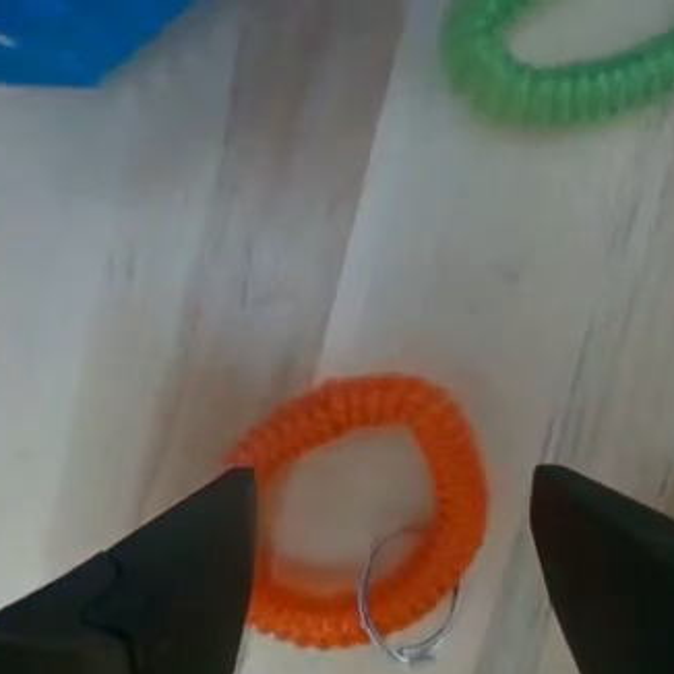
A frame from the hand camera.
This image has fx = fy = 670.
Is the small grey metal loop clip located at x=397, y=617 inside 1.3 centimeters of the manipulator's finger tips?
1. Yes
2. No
2. No
